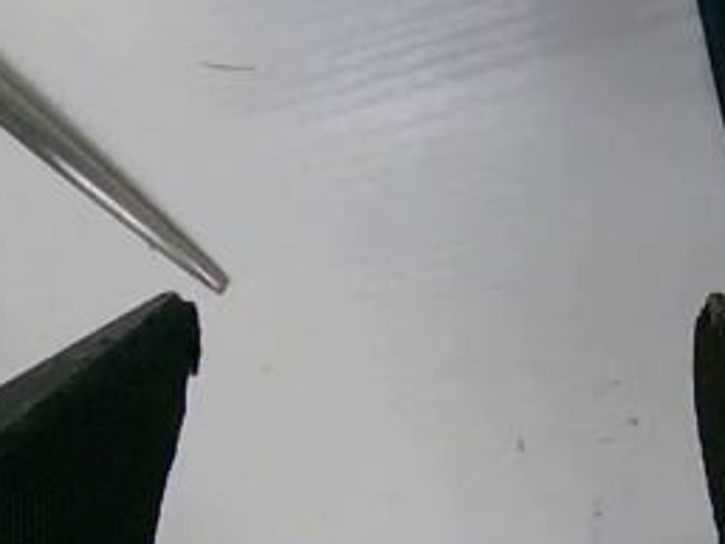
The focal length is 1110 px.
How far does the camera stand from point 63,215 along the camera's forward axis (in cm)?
27.3

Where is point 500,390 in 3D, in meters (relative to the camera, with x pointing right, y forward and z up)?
(0.037, 0.293, -0.031)

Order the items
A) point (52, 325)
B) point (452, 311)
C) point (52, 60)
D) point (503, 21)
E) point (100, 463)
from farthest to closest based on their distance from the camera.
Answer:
point (52, 325), point (452, 311), point (52, 60), point (503, 21), point (100, 463)

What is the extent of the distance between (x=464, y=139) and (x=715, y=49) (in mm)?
58

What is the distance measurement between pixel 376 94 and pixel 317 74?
0.53 inches

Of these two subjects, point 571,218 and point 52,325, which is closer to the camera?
point 571,218

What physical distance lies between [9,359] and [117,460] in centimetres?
19.2

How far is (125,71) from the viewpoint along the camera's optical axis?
0.804 ft

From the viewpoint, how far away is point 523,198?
0.828 ft

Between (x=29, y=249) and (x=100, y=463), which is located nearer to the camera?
(x=100, y=463)

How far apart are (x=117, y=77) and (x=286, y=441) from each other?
118 mm

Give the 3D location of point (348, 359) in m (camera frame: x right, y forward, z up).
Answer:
(-0.003, 0.292, -0.022)

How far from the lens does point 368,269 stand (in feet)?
0.891

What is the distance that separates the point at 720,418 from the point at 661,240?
5.14 inches

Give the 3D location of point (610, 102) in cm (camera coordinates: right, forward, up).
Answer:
(5.4, 23.3, 3.6)

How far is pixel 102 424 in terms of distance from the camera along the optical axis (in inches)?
4.86

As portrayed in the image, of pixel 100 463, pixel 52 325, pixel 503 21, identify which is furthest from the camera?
pixel 52 325

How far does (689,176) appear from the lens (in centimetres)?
24.2

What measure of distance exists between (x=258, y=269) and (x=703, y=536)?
0.154 meters

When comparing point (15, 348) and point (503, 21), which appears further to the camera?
point (15, 348)

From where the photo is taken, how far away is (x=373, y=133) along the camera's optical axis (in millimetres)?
246

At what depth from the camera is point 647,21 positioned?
0.220 meters

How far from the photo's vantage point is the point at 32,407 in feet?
0.356
